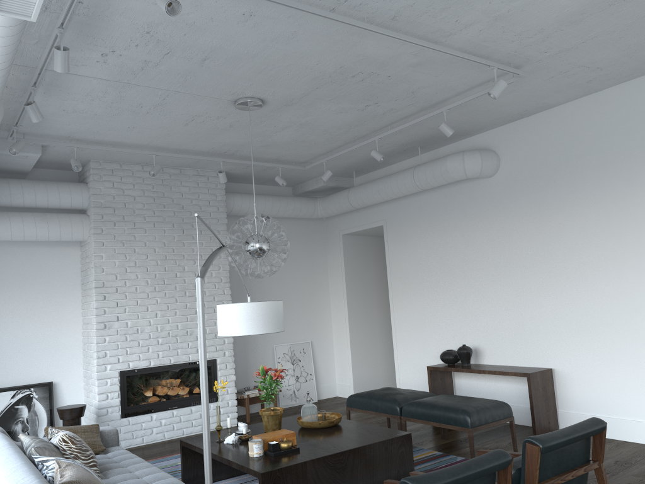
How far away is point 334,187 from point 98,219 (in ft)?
10.9

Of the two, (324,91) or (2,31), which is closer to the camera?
(2,31)

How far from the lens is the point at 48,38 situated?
356 centimetres

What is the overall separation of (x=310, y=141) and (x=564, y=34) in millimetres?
2911

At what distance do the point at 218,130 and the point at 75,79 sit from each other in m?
1.64

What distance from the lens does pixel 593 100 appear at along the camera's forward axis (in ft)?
17.5

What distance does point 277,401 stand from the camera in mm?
7924

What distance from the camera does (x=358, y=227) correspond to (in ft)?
26.8

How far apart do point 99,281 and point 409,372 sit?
3985 mm

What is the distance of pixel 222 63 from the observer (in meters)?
4.10

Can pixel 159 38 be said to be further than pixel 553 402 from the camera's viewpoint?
No

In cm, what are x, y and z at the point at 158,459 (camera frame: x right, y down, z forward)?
(-162, 215, 552)

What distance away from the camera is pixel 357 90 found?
15.8ft

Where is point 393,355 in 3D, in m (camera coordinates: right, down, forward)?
(1.11, 1.79, 8.78)

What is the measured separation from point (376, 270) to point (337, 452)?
16.8 feet

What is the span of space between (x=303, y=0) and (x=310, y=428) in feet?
10.7

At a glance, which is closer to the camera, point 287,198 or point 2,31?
point 2,31

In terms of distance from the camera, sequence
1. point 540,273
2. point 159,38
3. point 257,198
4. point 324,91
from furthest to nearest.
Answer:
point 257,198 → point 540,273 → point 324,91 → point 159,38

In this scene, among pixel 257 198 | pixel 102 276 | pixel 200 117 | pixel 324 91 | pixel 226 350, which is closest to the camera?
pixel 324 91

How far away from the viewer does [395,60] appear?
4258 mm

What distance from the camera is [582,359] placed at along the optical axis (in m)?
5.39

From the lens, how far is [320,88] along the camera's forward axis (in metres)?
4.71

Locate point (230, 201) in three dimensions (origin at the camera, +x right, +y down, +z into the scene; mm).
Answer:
(-1211, -528, 7379)
